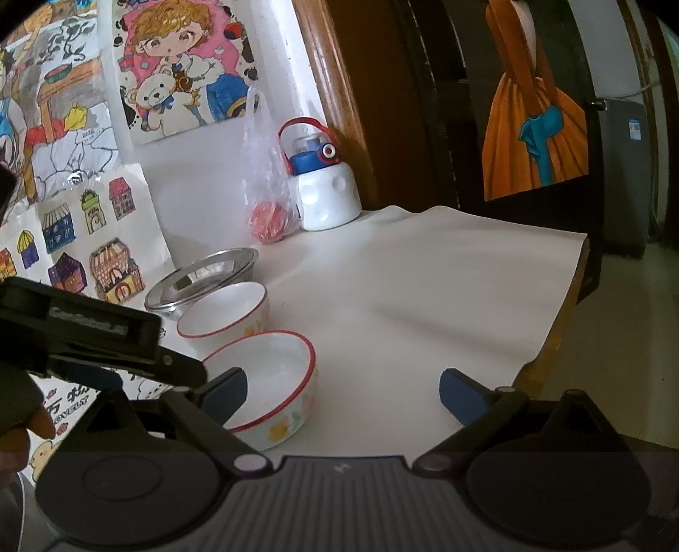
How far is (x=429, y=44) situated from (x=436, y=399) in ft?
2.428

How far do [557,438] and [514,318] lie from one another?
16.6 cm

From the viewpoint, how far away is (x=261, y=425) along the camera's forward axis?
13.1 centimetres

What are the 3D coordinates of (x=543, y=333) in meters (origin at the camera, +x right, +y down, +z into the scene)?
(0.135, 0.026, 0.180)

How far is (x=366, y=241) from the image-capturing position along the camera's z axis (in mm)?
410

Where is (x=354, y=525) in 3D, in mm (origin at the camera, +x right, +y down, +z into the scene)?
(2, 36, 40)

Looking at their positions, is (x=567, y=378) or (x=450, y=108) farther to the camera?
(x=567, y=378)

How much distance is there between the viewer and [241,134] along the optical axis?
1.623ft

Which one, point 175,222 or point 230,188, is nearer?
point 175,222

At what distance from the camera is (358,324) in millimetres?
250

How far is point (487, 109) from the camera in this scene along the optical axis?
2.061ft

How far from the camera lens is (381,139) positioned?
0.534 meters

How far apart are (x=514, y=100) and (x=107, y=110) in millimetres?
922

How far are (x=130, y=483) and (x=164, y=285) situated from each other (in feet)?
1.364

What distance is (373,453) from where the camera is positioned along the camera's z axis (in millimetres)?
143

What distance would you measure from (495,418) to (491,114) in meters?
0.821

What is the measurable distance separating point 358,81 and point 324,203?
0.801 ft

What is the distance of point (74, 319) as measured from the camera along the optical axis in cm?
8.6

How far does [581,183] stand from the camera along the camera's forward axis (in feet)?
2.733

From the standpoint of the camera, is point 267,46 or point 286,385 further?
point 267,46

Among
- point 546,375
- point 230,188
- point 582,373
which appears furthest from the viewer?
point 582,373

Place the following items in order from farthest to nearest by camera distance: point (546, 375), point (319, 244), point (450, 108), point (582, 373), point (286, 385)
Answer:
point (582, 373) → point (450, 108) → point (319, 244) → point (286, 385) → point (546, 375)

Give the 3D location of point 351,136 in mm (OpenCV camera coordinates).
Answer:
(15, -285, 515)
